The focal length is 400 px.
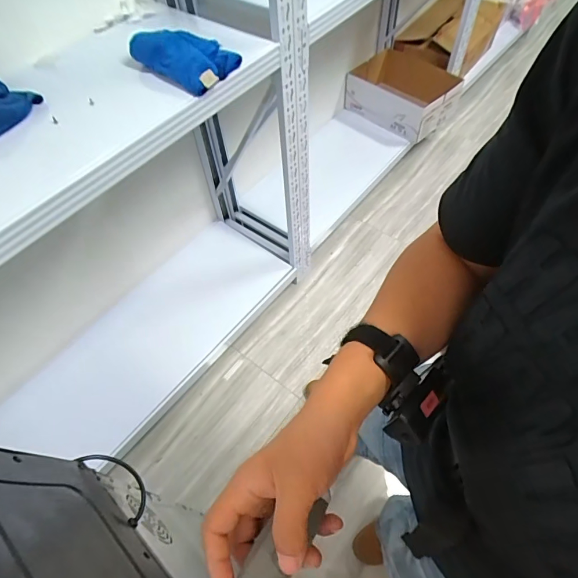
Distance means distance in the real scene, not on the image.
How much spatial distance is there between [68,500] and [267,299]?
1057 mm

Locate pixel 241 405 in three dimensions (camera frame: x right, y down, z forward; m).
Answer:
(-0.159, 0.389, 1.330)

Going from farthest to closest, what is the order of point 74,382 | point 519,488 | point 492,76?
point 492,76
point 74,382
point 519,488

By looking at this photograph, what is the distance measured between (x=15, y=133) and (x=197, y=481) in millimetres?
1017

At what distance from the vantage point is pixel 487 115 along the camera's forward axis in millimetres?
2045

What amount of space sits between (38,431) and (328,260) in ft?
3.720

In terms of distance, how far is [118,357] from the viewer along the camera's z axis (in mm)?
1311

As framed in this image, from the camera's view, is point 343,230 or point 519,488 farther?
point 343,230

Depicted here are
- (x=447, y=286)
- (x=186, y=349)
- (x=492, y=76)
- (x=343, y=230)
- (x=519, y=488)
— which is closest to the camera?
(x=519, y=488)

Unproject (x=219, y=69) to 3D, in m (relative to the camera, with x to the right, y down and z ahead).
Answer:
(-0.128, -0.405, 0.740)

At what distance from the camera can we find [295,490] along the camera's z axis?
24.7 centimetres

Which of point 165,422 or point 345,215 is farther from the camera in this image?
point 345,215

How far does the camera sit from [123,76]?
826 millimetres

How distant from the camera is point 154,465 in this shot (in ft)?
4.031

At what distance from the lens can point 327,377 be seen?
312 mm

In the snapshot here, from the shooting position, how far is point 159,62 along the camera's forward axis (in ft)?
2.574

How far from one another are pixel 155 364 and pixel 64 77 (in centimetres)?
87.3

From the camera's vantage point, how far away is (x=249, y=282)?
1.454 meters

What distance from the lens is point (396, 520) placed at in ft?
3.029

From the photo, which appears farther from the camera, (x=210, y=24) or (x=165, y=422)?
(x=165, y=422)

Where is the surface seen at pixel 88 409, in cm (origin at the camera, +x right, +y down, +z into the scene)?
(-62.2, 37.4, 124.1)

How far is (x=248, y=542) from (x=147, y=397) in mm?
1141

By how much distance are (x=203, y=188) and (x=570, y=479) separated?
139.9 centimetres
